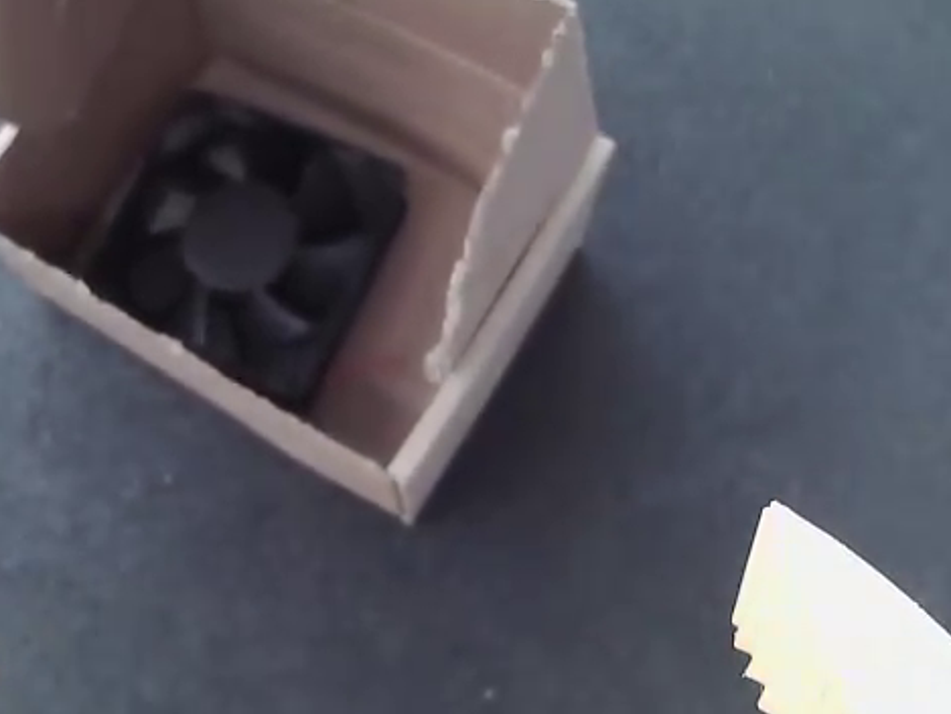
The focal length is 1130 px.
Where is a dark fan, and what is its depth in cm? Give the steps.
Location: (254, 228)
Edges: (135, 181), (362, 297)
Apparent span = sqrt((362 - 135)^2 + (297 - 181)^2) = 255 px
Physical span ≈ 9.7 cm
Distance from the camera = focal length * physical span / apparent span = 1130 * 9.7 / 255 = 43.0 cm
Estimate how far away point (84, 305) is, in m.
0.368
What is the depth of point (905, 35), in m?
0.432
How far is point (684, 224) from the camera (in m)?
0.416
